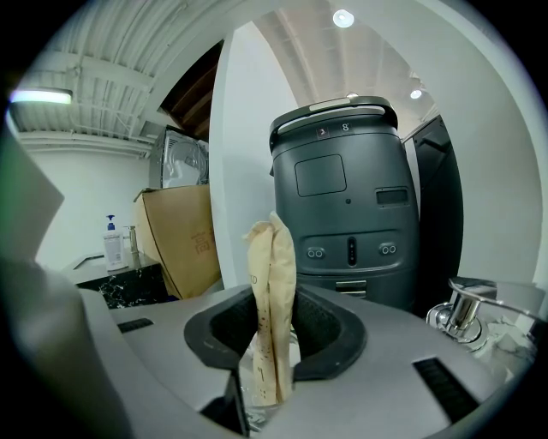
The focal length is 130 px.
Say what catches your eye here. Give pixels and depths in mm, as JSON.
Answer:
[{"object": "paper-wrapped toothbrush", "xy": [272, 257], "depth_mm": 87}]

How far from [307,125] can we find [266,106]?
0.788 metres

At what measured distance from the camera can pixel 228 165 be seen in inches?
19.43

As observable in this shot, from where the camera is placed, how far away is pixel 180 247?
42.6cm

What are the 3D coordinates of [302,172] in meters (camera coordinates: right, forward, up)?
(0.092, 0.418, 0.163)

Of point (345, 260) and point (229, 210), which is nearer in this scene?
point (345, 260)

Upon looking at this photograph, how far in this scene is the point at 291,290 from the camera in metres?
0.086

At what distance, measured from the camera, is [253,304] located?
85 mm

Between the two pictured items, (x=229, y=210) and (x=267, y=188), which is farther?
(x=267, y=188)

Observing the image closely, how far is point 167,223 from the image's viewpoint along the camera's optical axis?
389 mm

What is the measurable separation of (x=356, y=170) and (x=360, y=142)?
0.096 meters

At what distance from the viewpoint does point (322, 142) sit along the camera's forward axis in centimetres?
37.8

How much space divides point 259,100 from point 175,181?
100.2 centimetres

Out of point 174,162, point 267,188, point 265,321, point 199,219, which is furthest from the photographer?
point 174,162

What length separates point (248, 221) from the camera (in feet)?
1.962

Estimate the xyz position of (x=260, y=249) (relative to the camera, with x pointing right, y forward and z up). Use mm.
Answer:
(-10, 88, -20)

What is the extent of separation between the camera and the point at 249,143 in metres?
0.638

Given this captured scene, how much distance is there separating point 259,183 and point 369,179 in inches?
21.12
